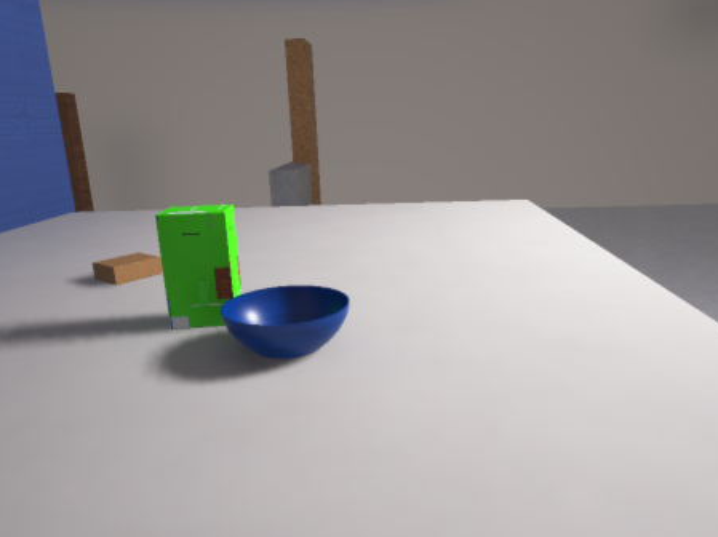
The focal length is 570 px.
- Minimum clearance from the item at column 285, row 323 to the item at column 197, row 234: 2.0 centimeters
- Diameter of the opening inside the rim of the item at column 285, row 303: 8.6 centimeters
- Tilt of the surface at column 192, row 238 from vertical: 0°
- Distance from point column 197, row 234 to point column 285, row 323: 9.4 centimeters
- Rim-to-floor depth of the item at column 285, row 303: 2.7 centimeters
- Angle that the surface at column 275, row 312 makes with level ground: 54°
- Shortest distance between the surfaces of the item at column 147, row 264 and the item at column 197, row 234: 13.4 centimeters
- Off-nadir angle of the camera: 75°
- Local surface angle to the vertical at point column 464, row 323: 90°
